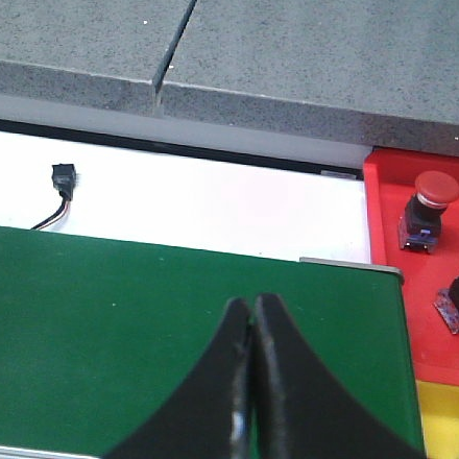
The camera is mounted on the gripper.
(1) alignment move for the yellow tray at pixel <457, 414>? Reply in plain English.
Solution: Adjust 5.7 inches to the right and 8.3 inches down.
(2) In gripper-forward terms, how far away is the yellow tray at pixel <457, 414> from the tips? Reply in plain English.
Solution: 7.9 inches more.
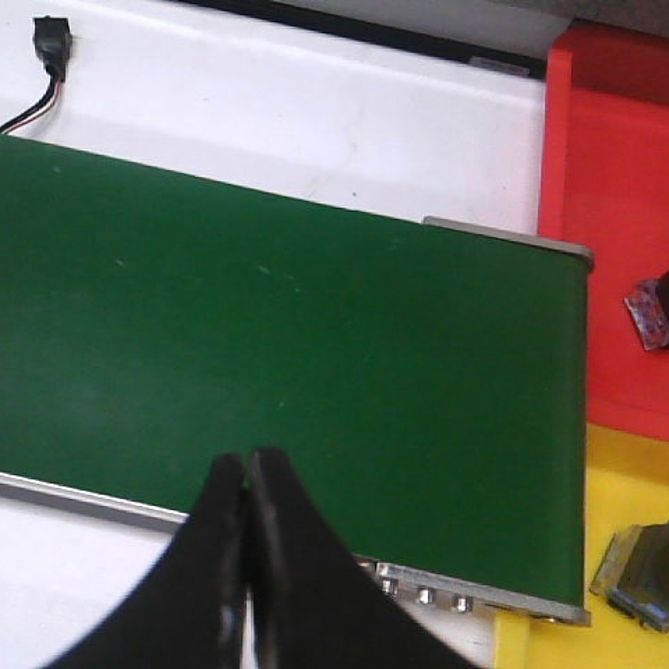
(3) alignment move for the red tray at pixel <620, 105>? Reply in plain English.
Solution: Adjust 9.0 inches to the right and 1.7 inches up.
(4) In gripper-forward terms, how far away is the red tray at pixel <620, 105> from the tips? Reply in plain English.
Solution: 14.1 inches more.
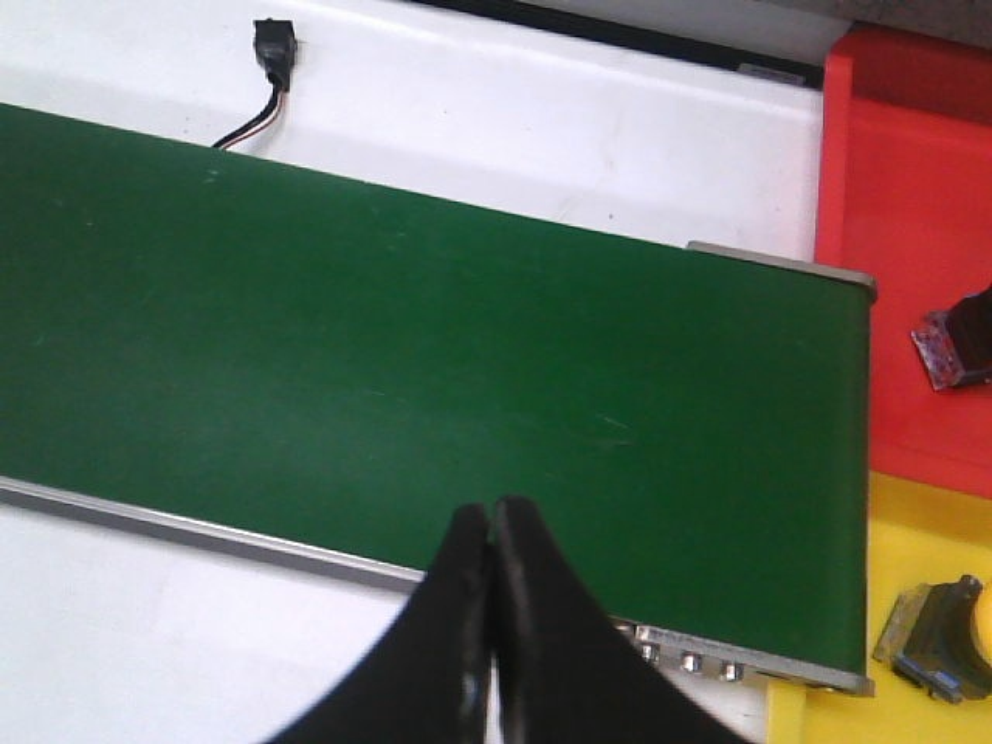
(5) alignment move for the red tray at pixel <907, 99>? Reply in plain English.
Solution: Adjust 9.0 inches to the right and 2.1 inches up.
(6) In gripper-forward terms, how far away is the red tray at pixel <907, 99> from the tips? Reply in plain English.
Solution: 14.1 inches more.
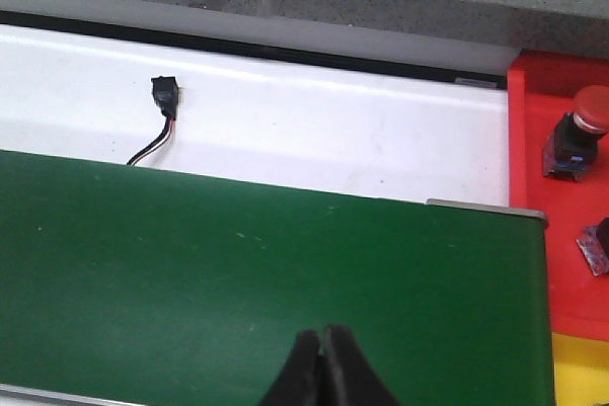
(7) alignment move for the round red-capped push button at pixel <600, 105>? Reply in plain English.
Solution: Adjust 7.5 inches to the right and 1.2 inches up.
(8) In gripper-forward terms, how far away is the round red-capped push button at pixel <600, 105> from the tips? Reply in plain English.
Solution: 10.5 inches more.
